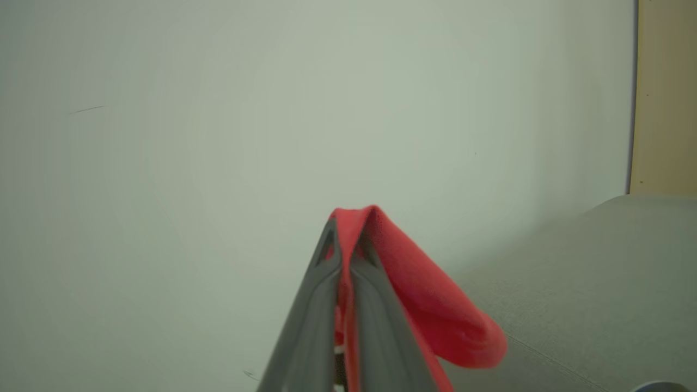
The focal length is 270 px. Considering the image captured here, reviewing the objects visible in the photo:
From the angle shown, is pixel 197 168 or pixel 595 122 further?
pixel 595 122

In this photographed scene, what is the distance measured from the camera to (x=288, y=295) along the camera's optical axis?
69.5 cm

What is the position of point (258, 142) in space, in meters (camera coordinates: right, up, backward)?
(-0.205, 0.112, -0.618)

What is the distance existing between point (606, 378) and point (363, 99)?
2.273 feet

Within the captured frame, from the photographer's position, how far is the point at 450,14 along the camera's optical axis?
78.3cm

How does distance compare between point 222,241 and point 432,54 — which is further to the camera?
point 432,54

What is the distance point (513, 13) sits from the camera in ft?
2.918

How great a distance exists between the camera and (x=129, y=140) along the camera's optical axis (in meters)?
0.519

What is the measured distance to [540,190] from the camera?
1098mm

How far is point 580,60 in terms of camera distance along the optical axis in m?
1.047

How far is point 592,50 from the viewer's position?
1.060 meters

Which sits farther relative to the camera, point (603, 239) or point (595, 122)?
point (595, 122)

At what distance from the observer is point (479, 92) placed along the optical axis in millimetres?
877

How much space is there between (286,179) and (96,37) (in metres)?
0.459

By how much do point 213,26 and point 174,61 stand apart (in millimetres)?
111

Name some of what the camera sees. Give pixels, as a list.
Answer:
- red fabric (429, 305)

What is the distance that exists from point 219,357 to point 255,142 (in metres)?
0.530

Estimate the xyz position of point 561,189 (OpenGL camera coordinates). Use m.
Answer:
(0.957, 0.005, -1.165)
